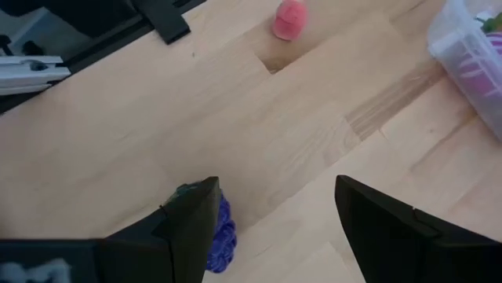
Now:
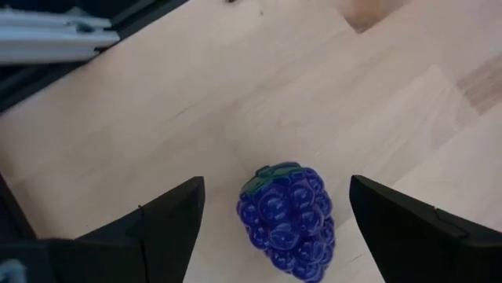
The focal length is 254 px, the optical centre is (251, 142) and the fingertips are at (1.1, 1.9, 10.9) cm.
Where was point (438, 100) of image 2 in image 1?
[330, 129]
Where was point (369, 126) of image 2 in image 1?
[276, 149]
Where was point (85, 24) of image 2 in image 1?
[38, 62]
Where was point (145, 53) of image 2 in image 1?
[93, 86]
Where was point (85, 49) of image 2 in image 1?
[37, 84]
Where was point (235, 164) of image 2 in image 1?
[164, 182]
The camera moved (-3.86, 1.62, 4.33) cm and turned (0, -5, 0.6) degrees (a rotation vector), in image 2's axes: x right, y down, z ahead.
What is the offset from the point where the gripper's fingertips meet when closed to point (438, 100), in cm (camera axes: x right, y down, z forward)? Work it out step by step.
Same point in image 1: (330, 129)
Lens distortion: small
With the camera's turn undone = (330, 129) rotated by (0, 5, -0.6) degrees = (355, 128)
Disparity in x = 355 − 438 = -83 px
Pixels from centre = 355 − 251 = 104 px
Depth = (focal length × move right − pixels from centre × move ahead) ÷ disparity = (254 × (-3.86) − 104 × 4.33) ÷ (-83) = (-980.44 − 450.32) ÷ (-83) = -1430.76 ÷ (-83) = 17.2 cm
Right of the camera = (x − centre x) × depth ÷ focal length = (438 − 251) × 17.2 ÷ 254 = 12.7 cm
Down from the camera = (y − centre y) × depth ÷ focal length = (100 − 142) × 17.2 ÷ 254 = -2.8 cm
Offset = (right, down, depth) − fingertips = (12.7, -2.8, 17.2) − (1.1, 1.9, 10.9) = (11.6, -4.7, 6.3) cm
Would the fingertips close on that exact spot? no
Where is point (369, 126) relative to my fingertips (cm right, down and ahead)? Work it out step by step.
Same point in image 1: (276, 149)
Lens distortion: small
With the camera's turn undone = (276, 149) rotated by (0, 5, -0.6) degrees = (299, 149)
Disparity in x = 299 − 369 = -70 px
Pixels from centre = 299 − 251 = 48 px
Depth = (focal length × move right − pixels from centre × move ahead) ÷ disparity = (254 × (-3.86) − 48 × 4.33) ÷ (-70) = (-980.44 − 207.84) ÷ (-70) = -1188.28 ÷ (-70) = 17.0 cm
Right of the camera = (x − centre x) × depth ÷ focal length = (369 − 251) × 17.0 ÷ 254 = 7.9 cm
Down from the camera = (y − centre y) × depth ÷ focal length = (126 − 142) × 17.0 ÷ 254 = -1.1 cm
Offset = (right, down, depth) − fingertips = (7.9, -1.1, 17.0) − (1.1, 1.9, 10.9) = (6.8, -3.0, 6.1) cm
Would the fingertips close on that exact spot? no
